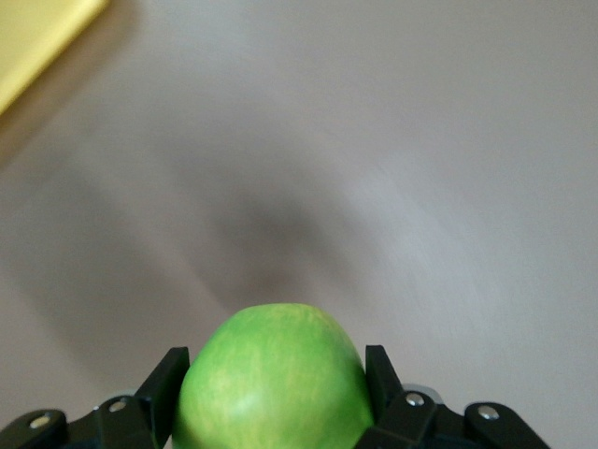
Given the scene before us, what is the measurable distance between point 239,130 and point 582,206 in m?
0.27

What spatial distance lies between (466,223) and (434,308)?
7.1 centimetres

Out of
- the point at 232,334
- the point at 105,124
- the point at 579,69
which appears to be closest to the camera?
the point at 232,334

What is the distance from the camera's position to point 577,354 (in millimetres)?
270

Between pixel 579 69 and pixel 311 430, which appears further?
pixel 579 69

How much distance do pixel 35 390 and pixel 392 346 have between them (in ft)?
1.10

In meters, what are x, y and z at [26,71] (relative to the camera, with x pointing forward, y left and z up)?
(0.312, 0.239, 0.134)

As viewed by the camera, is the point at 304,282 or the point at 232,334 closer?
the point at 232,334

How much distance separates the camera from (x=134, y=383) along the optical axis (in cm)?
32.5

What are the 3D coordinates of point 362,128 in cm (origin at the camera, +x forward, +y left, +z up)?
(29.2, -4.9, 7.8)

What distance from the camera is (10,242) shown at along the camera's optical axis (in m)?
0.34

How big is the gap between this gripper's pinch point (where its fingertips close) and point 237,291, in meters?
0.15

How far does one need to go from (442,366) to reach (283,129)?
230 millimetres

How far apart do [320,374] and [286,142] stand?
0.716 ft

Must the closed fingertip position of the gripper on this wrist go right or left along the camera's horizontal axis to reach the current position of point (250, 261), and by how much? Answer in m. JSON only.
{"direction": "left", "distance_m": 0.032}

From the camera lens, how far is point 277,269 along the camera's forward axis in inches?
11.97

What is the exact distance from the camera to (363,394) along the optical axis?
12.7 cm

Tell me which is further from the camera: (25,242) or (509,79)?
(25,242)

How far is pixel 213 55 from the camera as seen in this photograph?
30.9 centimetres

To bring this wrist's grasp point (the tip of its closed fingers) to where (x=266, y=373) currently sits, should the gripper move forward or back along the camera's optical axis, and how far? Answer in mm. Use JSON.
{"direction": "back", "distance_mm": 48}

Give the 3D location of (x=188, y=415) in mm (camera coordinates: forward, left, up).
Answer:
(116, 36, -61)

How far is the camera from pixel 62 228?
0.33 m

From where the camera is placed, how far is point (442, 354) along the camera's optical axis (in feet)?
0.94

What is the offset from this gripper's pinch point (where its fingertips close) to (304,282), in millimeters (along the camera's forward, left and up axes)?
(137, -13, 12)

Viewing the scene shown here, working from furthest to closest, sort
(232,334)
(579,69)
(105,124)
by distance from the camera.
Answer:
1. (105,124)
2. (579,69)
3. (232,334)

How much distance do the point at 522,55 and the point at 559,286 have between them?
0.18 m

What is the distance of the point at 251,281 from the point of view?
12.10 inches
